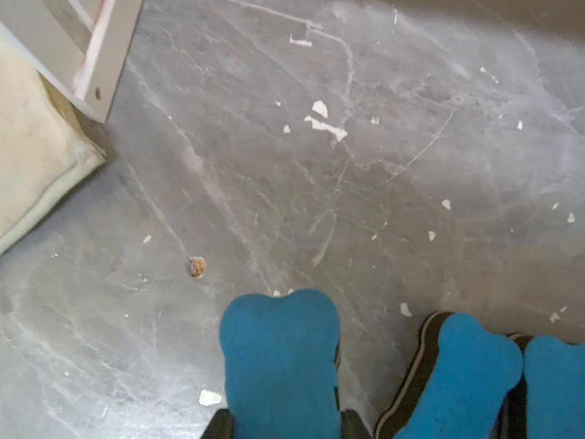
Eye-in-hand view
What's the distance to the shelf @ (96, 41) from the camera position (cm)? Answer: Roughly 16.0 centimetres.
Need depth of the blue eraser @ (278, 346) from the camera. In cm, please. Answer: Roughly 9.6 centimetres.
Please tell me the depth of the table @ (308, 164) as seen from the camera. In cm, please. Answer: Roughly 17.3 centimetres.
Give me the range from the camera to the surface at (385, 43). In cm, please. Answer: Roughly 19.1 centimetres.
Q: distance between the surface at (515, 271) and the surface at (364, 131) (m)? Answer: Roughly 0.102 metres.
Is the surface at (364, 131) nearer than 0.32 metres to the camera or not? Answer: Yes.
